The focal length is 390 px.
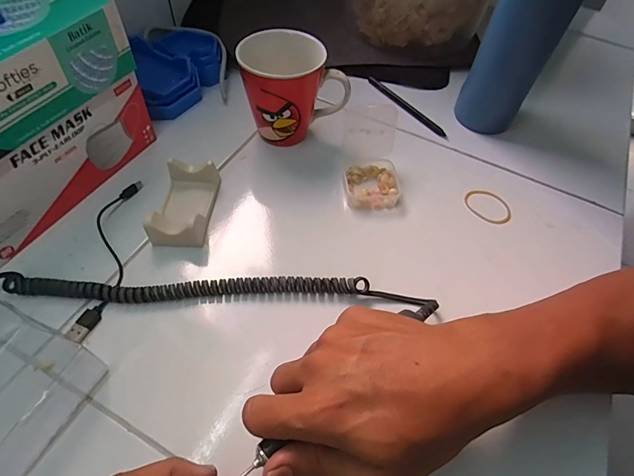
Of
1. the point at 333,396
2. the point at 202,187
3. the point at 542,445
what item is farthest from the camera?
the point at 202,187

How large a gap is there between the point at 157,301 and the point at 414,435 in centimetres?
22.4

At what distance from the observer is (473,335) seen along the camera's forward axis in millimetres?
232

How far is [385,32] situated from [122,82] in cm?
36.2

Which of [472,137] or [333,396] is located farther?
[472,137]

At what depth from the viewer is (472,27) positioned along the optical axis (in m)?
0.57

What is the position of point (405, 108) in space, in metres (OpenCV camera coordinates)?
(0.112, -0.164, 0.492)

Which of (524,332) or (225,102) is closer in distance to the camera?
(524,332)

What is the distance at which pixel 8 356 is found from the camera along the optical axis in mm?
293

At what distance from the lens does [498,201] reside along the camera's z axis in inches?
16.16

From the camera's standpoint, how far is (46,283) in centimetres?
31.6

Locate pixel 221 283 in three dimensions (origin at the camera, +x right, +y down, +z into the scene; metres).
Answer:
(-0.080, 0.039, 0.327)

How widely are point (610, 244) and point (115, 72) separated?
50.5cm

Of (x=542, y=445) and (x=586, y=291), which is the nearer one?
(x=586, y=291)

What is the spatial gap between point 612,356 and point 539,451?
0.364ft

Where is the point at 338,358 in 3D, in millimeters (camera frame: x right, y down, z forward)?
(13, 70, 225)

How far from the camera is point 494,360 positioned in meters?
0.22

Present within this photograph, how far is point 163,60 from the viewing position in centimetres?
46.6

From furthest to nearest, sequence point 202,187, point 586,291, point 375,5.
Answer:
point 375,5 > point 202,187 > point 586,291

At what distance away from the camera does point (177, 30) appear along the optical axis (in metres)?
0.51

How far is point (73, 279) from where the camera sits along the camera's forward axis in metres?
0.33

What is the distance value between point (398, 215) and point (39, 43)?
0.33m

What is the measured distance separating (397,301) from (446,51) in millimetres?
424
